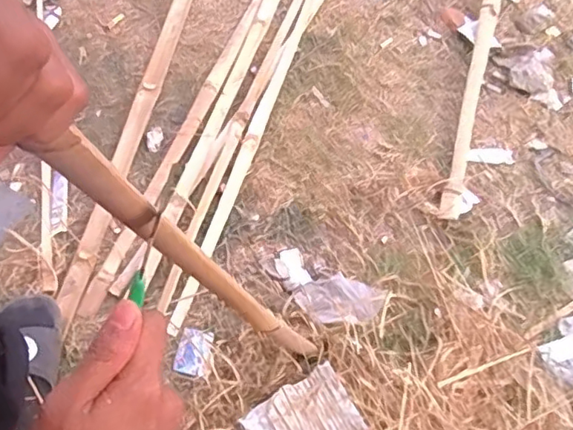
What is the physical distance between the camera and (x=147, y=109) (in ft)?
3.110

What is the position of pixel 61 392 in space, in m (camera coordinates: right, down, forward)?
(-0.110, 0.087, 0.271)

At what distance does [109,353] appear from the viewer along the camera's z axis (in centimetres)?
28.0

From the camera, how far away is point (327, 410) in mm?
702

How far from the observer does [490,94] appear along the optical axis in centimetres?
100.9

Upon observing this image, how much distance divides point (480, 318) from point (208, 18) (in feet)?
2.228

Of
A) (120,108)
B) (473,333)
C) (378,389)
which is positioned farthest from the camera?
(120,108)

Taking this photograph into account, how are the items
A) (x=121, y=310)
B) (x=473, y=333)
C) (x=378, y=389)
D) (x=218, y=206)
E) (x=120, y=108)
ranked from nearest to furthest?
1. (x=121, y=310)
2. (x=378, y=389)
3. (x=473, y=333)
4. (x=218, y=206)
5. (x=120, y=108)

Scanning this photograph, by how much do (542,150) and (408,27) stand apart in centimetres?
31.7

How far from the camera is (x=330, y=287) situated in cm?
81.5

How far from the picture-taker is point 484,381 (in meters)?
0.763

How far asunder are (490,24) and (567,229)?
390mm

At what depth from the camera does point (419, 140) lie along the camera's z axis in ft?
3.095

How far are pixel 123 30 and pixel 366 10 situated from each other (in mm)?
453

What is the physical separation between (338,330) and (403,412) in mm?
129

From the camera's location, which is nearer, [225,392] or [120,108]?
[225,392]

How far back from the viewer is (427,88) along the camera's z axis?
101.4 centimetres

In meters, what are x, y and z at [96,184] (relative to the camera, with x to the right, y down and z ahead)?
(-0.090, -0.014, 0.262)

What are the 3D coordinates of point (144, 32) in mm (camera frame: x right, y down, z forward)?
(-265, -340, 1033)

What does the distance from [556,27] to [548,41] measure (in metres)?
0.041

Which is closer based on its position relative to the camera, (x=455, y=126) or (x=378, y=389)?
(x=378, y=389)

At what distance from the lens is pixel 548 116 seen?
39.45 inches

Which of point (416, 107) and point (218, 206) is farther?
point (416, 107)
